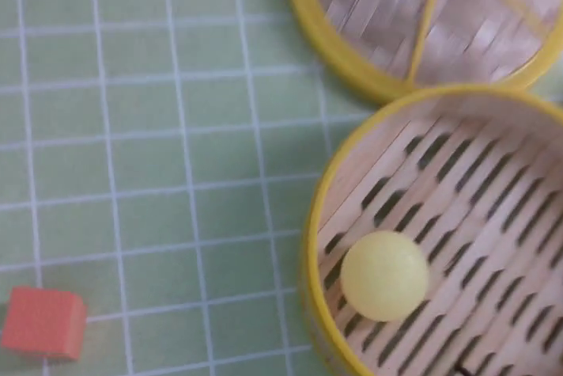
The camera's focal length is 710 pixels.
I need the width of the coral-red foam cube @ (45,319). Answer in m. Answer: Roughly 0.043 metres
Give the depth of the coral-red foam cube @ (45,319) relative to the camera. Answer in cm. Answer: Roughly 39.6 centimetres
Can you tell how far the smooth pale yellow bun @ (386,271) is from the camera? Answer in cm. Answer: Roughly 41.0 centimetres
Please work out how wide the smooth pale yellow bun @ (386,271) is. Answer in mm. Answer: Roughly 51 millimetres
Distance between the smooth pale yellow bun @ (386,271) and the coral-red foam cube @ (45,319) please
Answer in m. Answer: Roughly 0.191 metres
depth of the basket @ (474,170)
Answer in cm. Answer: Roughly 48.1 centimetres
